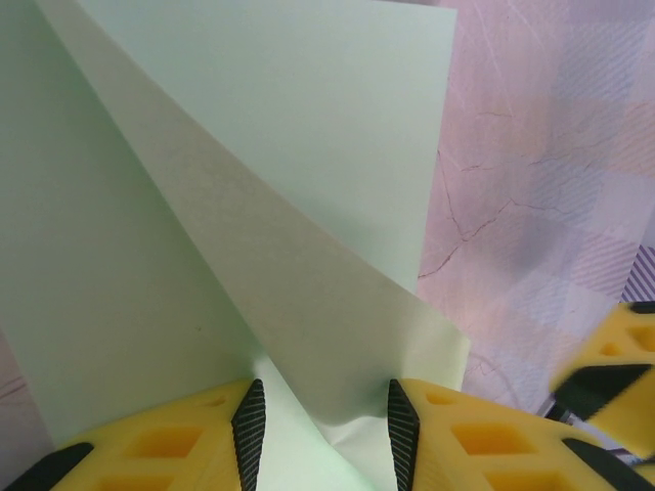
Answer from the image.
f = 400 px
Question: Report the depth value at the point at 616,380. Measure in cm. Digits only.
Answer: 11.7

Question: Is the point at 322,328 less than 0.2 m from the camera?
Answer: Yes

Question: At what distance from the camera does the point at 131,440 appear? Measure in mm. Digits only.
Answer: 64

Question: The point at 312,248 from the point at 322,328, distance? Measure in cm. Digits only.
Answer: 1.8

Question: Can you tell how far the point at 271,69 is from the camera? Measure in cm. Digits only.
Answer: 7.0

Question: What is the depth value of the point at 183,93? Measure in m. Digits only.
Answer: 0.061

